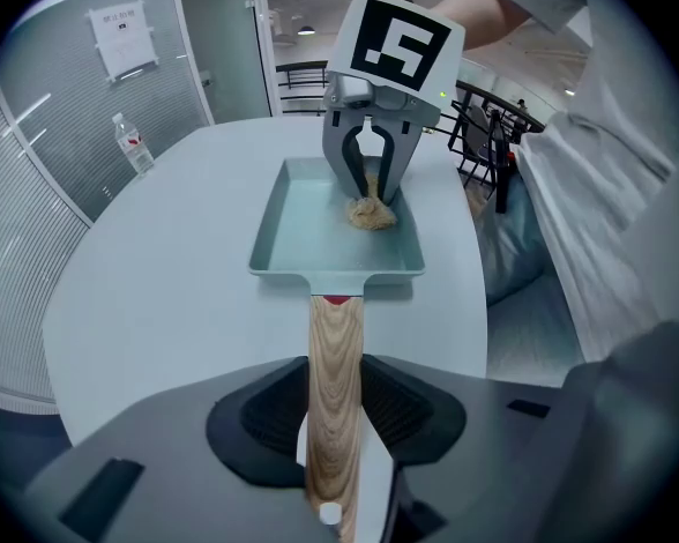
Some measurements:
The distance between the lens and the pale green rectangular pan seen at (305, 218) is 0.205 meters.
Looking through the camera, pixel (208, 244) is about 0.189 meters away.
Measured from the camera, pixel (356, 324) is 0.108 meters away.
Weighing pixel (234, 138) against pixel (400, 275) for camera distance, the nearer is pixel (400, 275).
The estimated depth of pixel (440, 239) from the camera is 0.204 meters.
The estimated depth of pixel (271, 142) from the camera is 0.322 meters.
Pixel (222, 161) lies at roughly 0.293 meters from the camera.
The estimated distance from pixel (222, 161) to the pale green rectangular pan seen at (305, 218) is 0.287 meters.
